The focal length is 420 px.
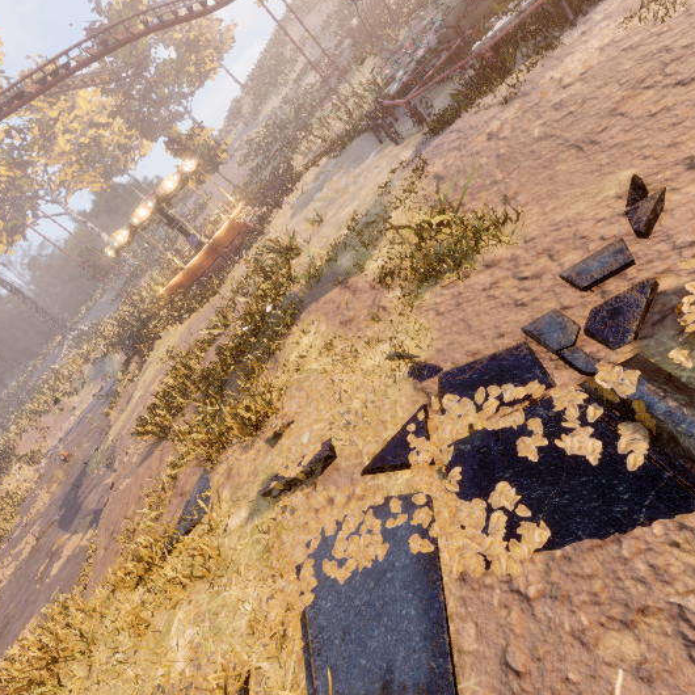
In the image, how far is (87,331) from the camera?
51450 mm

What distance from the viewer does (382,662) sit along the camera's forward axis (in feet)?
11.3

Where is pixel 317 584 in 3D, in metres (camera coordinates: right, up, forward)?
(-0.30, -2.37, 4.42)

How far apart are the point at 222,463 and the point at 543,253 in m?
5.83

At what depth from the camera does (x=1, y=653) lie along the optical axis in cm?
1044

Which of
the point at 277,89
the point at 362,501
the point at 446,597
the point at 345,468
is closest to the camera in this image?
the point at 446,597

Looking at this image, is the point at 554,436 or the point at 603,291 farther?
the point at 603,291

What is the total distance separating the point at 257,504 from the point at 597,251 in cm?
504

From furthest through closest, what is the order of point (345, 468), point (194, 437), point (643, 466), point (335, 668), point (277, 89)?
point (277, 89) > point (194, 437) > point (345, 468) > point (335, 668) > point (643, 466)

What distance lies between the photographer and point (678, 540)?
8.72 ft

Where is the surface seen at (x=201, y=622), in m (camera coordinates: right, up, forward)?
(-1.65, -3.06, 4.92)

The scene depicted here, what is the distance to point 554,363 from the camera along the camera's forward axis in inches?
160

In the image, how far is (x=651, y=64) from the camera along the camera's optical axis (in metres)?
5.46

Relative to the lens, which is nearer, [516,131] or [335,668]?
[335,668]

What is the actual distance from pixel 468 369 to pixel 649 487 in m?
1.98

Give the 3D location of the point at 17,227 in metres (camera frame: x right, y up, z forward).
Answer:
(-41.25, 15.11, 50.81)

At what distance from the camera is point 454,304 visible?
5774 mm

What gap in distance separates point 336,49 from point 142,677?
50348 mm

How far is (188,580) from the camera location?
5.52m

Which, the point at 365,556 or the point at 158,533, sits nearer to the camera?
the point at 365,556

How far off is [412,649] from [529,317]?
327 centimetres

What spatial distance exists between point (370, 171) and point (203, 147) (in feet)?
93.7

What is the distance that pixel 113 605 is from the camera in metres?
6.29
